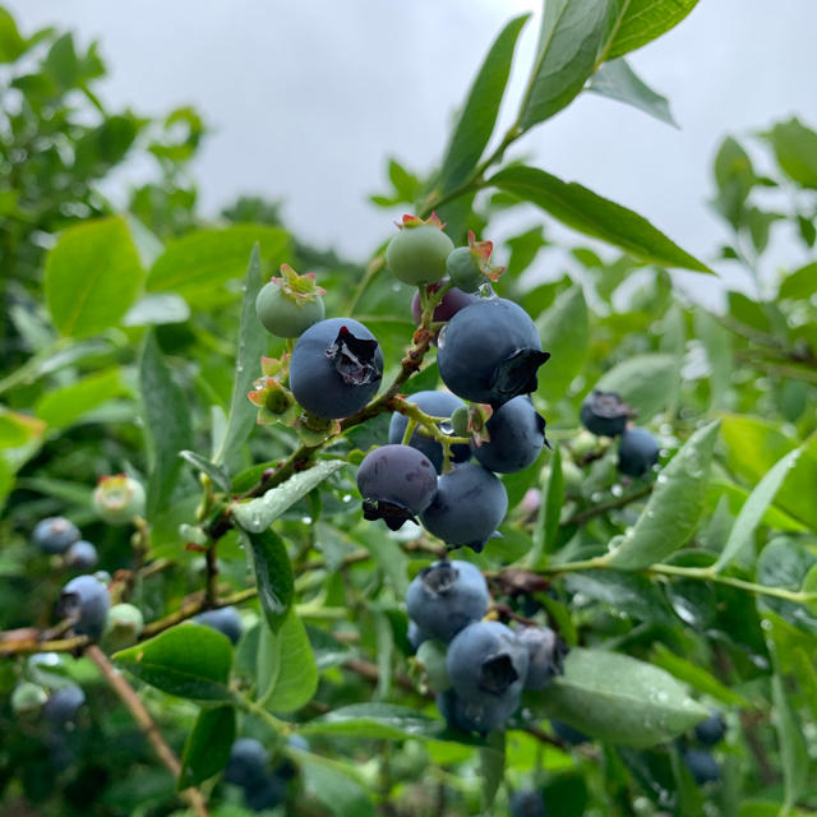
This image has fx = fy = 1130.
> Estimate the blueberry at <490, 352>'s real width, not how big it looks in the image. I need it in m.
0.015 metres
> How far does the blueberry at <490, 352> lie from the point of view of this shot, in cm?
16.1 centimetres
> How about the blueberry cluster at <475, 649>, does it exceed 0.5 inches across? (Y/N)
Y
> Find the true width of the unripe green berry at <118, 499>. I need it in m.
0.012 metres
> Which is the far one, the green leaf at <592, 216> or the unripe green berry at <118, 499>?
The unripe green berry
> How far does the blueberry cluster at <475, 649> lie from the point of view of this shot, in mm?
208 millimetres
